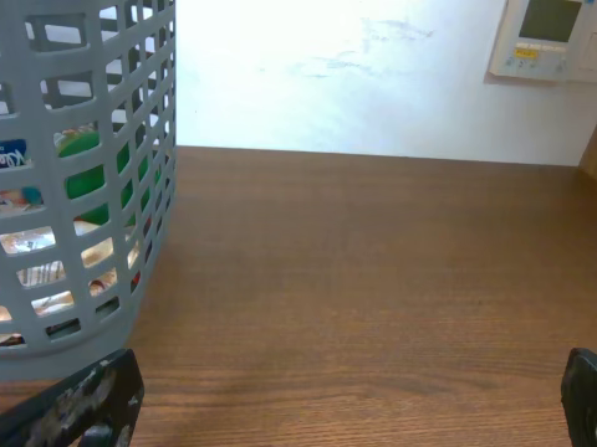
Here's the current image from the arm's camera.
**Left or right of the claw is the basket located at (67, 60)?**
I'm going with left.

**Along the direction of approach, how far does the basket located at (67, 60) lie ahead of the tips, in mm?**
107mm in the pointing direction.

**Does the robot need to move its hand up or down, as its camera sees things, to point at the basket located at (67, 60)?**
Up, toward the basket located at (67, 60).

